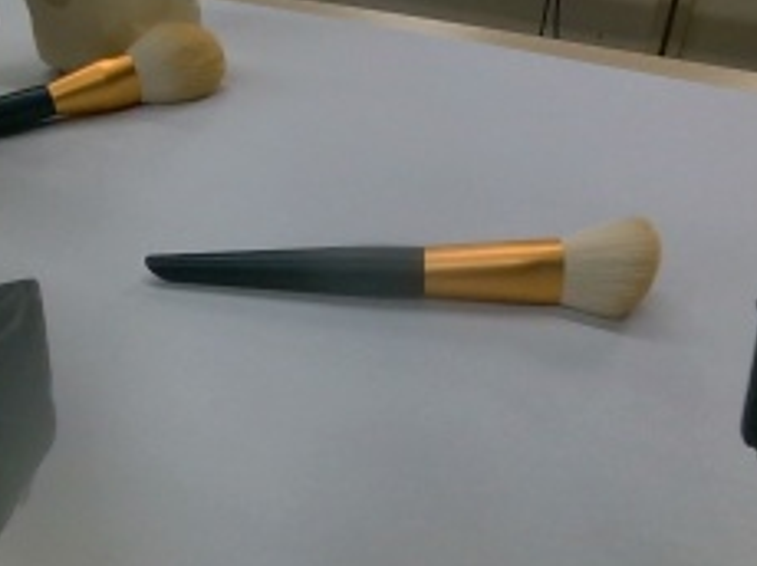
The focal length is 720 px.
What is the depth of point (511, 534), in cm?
17.2
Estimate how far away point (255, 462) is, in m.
0.19
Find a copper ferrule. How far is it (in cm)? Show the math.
Position in the image: (93, 90)
Edges: (53, 98), (136, 78)
Size in pixels = √((136 - 53)² + (98 - 78)²) = 85 px
True size ≈ 4.3 cm
Distance from the camera = focal length · true size / size in pixels = 720 · 4.3 / 85 = 36.4 cm
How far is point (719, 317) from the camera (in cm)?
23.8
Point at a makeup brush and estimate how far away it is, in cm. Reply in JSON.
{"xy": [169, 70], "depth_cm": 38.2}
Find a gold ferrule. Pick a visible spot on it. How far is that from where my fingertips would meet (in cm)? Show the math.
Where the fingertips would meet: pixel (387, 297), depth ≈ 11.2 cm
Gold ferrule: pixel (508, 271), depth ≈ 23.8 cm
Forward = object depth - fingertip depth = 23.8 - 11.2 = 12.6 cm
Right of the fingertips ≈ 5.0 cm
Down from the fingertips ≈ -0.1 cm
Straight-line distance = √(forward² + right² + down²) = √(12.6² + 5.0² + (-0.1)²) = 13.6 cm
